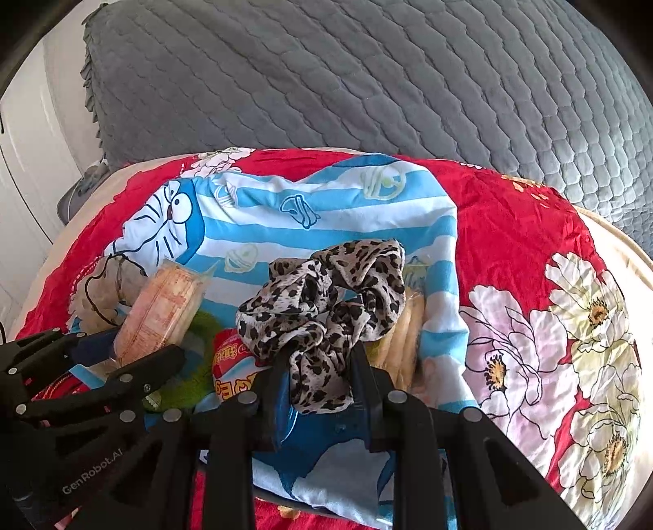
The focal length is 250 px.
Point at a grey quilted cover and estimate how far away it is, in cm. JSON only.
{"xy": [326, 82], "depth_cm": 30.5}
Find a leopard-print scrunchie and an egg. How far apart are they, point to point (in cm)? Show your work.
Leopard-print scrunchie: pixel (326, 302), depth ≈ 11.4 cm
Egg: pixel (230, 365), depth ≈ 11.7 cm
Offset in the image plane ≈ 5.9 cm
Depth offset = 11.7 − 11.4 = 0.3 cm
Distance = √(offset in the image plane² + depth offset²) = √(5.9² + 0.3²) = 5.9 cm
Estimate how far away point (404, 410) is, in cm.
6.8
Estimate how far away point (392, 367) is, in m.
0.115
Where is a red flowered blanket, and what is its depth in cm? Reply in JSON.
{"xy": [522, 245], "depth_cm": 19.0}
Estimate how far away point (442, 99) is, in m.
0.284
